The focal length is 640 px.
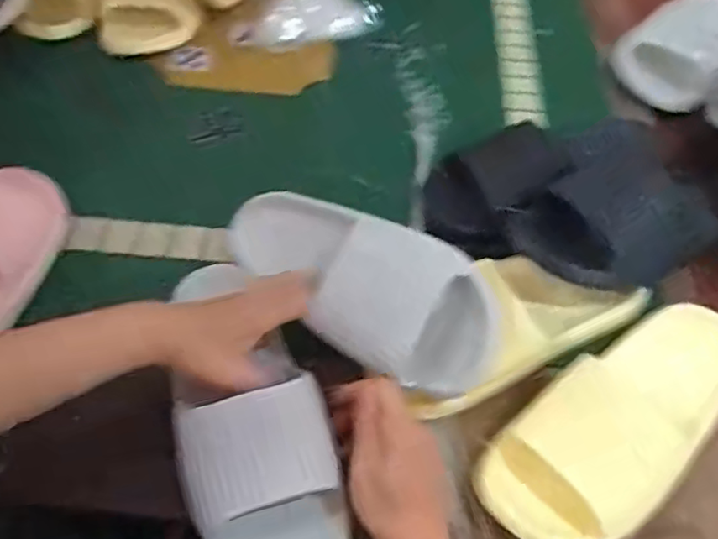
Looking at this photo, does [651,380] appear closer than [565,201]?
Yes

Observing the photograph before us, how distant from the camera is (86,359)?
428mm

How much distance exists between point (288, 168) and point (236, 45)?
17.3cm

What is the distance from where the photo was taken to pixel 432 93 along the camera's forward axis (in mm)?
729

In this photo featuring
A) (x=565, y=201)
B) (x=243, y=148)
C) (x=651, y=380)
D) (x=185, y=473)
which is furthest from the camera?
(x=243, y=148)

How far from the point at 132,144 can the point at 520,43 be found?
0.487m

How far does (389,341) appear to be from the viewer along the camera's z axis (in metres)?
0.447

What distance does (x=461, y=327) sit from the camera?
0.435m

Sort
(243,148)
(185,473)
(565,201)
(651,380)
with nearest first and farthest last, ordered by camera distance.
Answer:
(185,473) → (651,380) → (565,201) → (243,148)

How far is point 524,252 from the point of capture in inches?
22.01

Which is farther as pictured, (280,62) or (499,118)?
(280,62)

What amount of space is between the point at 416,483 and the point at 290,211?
0.256 m

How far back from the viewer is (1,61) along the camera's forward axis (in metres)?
0.731

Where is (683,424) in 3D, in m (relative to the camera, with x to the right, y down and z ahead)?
(0.241, 0.115, 0.466)

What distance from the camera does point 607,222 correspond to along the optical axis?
1.799ft

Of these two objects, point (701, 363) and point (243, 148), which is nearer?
point (701, 363)

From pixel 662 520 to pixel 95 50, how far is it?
72.7 centimetres

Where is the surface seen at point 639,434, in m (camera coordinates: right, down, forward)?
(0.204, 0.120, 0.457)

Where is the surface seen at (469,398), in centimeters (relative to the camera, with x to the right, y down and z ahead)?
(8.4, 9.8, 47.9)

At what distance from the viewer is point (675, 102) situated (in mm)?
736

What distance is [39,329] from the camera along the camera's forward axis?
0.421 m

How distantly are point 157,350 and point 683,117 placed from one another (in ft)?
2.085

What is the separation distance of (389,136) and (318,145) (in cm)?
8.4
